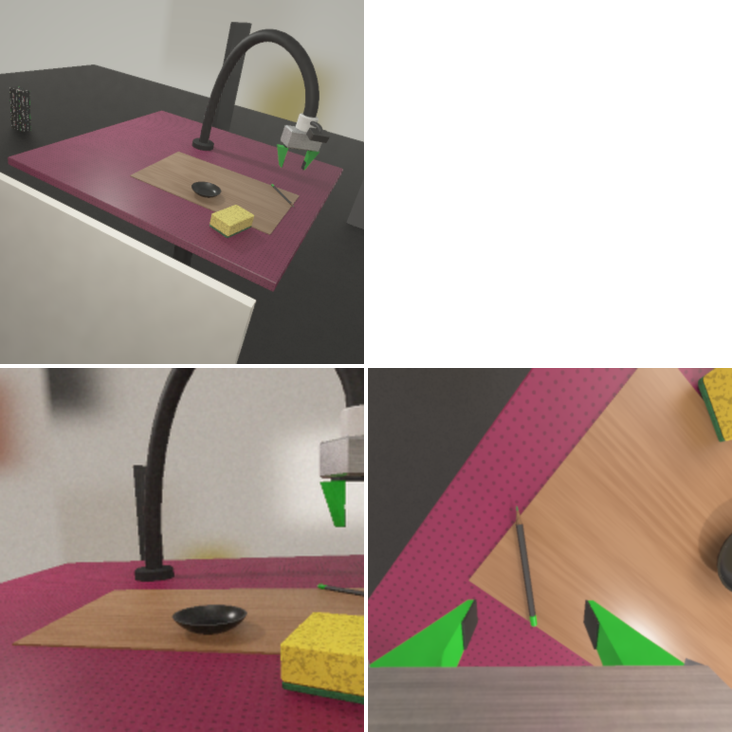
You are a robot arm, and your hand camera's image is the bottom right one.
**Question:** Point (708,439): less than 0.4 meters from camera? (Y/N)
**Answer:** Y

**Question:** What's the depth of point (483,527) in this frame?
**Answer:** The estimated depth of point (483,527) from the camera is 0.234 meters.

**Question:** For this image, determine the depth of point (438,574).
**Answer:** The z-distance from the camera to point (438,574) is 0.241 meters.

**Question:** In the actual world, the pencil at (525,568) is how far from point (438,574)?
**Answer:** The distance of the pencil at (525,568) from point (438,574) is about 0.104 meters.

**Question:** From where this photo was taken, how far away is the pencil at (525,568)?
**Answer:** From the viewpoint of this photo, the pencil at (525,568) is 0.241 meters away.

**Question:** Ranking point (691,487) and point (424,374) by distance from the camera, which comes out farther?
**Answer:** Of point (691,487) and point (424,374), the one sitting further away is point (424,374).

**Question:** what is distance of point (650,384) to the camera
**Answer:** The photo places point (650,384) at a depth of 0.216 meters.

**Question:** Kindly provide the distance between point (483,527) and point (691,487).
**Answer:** As the crow flies, point (483,527) to point (691,487) is 0.240 meters.

